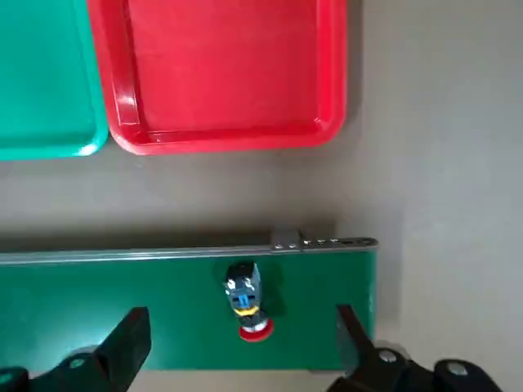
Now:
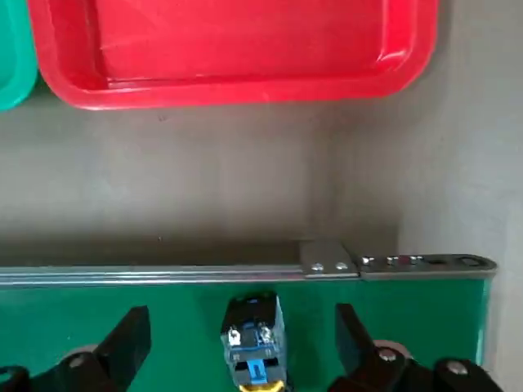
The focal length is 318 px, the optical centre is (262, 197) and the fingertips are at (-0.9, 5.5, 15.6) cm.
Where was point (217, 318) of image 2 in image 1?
[222, 275]
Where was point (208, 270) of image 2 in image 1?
[217, 250]
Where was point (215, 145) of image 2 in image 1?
[218, 174]
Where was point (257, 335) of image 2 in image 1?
[243, 283]
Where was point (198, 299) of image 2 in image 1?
[212, 266]
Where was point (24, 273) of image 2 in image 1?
[104, 254]
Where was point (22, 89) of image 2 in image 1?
[99, 142]
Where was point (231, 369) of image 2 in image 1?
[230, 302]
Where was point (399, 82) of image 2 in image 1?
[325, 138]
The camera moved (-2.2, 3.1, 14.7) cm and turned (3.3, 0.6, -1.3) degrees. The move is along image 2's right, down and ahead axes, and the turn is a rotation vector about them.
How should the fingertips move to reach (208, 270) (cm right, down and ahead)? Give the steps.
Same point in image 1: (217, 250)
Lens distortion: small
With the camera's turn undone = (217, 250) rotated by (-3.3, -0.6, 1.3) degrees = (212, 268)
Disparity in x = 212 - 208 = 4 px, too small to triangulate
Depth: about 20.9 cm
Right of the camera = (x - centre x) * depth / focal length = (208 - 262) * 20.9 / 318 = -3.5 cm
Down from the camera = (y - centre y) * depth / focal length = (270 - 197) * 20.9 / 318 = 4.8 cm
From the fingertips = (right, down, depth) - fingertips = (-3.5, 4.8, 20.9) - (-0.9, 5.5, 15.6) = (-2.6, -0.7, 5.3) cm
Between the fingers? no
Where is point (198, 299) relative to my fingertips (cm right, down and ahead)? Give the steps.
Same point in image 1: (212, 266)
Lens distortion: small
With the camera's turn undone = (212, 266) rotated by (-3.3, -0.6, 1.3) degrees = (206, 284)
Disparity in y = 284 - 299 = -15 px
Pixels from centre = 284 - 197 = 87 px
Depth = (focal length * move down - pixels from centre * move ahead) / disparity = (318 * 3.1 - 87 * 14.7) / (-15) = (985.8 - 1278.9) / (-15) = -293.1 / (-15) = 19.5 cm
Right of the camera = (x - centre x) * depth / focal length = (198 - 262) * 19.5 / 318 = -3.9 cm
Down from the camera = (y - centre y) * depth / focal length = (299 - 197) * 19.5 / 318 = 6.3 cm
From the fingertips = (right, down, depth) - fingertips = (-3.9, 6.3, 19.5) - (-0.9, 5.5, 15.6) = (-3.0, 0.8, 3.9) cm
Between the fingers? no
